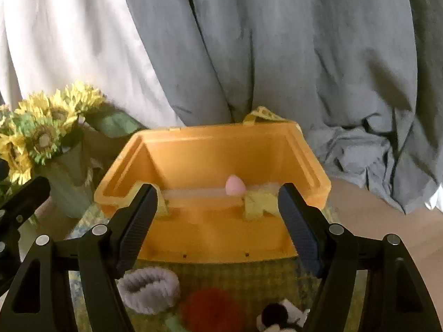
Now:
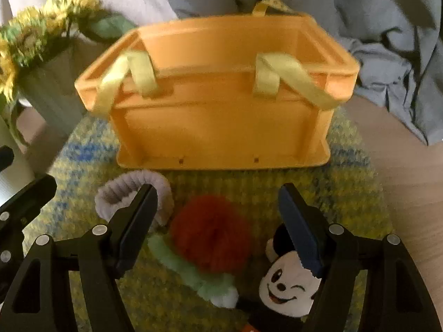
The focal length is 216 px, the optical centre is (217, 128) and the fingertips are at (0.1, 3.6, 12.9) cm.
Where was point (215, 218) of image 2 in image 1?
[216, 305]
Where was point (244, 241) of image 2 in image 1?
[239, 318]
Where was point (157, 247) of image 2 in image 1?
[172, 325]
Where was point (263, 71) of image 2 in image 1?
[250, 206]
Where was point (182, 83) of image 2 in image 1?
[187, 209]
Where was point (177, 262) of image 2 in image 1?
out of view
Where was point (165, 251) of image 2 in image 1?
[179, 328]
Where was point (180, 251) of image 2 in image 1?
[190, 328]
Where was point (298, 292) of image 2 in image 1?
out of view
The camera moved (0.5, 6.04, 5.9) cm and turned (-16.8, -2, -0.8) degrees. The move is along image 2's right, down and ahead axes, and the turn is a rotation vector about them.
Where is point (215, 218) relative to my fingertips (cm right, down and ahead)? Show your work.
In image 1: (216, 305)
Lens distortion: too large to triangulate
Estimated depth ≈ 16.0 cm
Right of the camera ≈ -0.1 cm
Down from the camera ≈ 7.1 cm
From the fingertips = (right, down, depth) - fingertips = (-0.1, 7.1, 16.0) - (0.1, 3.6, 12.9) = (-0.2, 3.5, 3.1) cm
If I closed now, would that point be between the fingertips? no
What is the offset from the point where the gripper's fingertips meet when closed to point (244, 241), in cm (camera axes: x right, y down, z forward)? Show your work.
In image 1: (239, 318)
Lens distortion: too large to triangulate
Estimated depth ≈ 15.6 cm
Right of the camera ≈ 2.2 cm
Down from the camera ≈ 9.1 cm
From the fingertips = (right, down, depth) - fingertips = (2.2, 9.1, 15.6) - (0.1, 3.6, 12.9) = (2.1, 5.5, 2.7) cm
If I closed now, would that point be between the fingertips? no
